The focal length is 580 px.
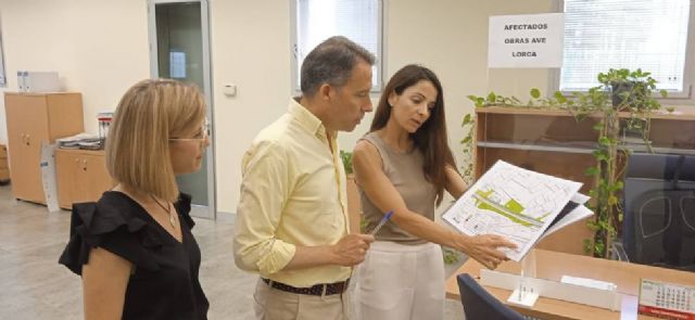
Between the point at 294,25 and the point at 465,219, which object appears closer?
the point at 465,219

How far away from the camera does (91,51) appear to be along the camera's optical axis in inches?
241

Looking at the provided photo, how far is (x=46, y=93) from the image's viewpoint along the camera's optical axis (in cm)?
603

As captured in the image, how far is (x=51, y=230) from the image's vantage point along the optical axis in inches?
209

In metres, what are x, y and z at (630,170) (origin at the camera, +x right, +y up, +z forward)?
(1.39, -0.05, 2.85)

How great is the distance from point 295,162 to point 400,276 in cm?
73

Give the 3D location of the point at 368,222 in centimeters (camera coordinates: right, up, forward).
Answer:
(8, -23, 207)

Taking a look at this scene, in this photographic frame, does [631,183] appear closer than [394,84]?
No

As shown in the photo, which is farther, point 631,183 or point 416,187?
point 631,183

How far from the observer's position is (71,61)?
20.7 feet

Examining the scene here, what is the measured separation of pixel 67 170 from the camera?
600 centimetres

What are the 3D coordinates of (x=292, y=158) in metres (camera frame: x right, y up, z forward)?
(-0.14, 0.00, 1.44)

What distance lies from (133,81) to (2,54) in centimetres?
238

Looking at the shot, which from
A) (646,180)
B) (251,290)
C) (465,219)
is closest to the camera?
(465,219)

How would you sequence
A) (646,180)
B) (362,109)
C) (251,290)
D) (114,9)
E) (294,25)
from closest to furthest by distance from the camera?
(362,109) → (646,180) → (251,290) → (294,25) → (114,9)

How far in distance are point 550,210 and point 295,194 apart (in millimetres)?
758

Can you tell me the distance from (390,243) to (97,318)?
3.47ft

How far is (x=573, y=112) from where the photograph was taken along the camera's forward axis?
3508 mm

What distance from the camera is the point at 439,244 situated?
1.96 meters

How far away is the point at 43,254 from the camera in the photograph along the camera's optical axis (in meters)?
4.59

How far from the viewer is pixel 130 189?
130cm

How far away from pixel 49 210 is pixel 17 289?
245cm

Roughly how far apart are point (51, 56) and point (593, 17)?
18.5 ft
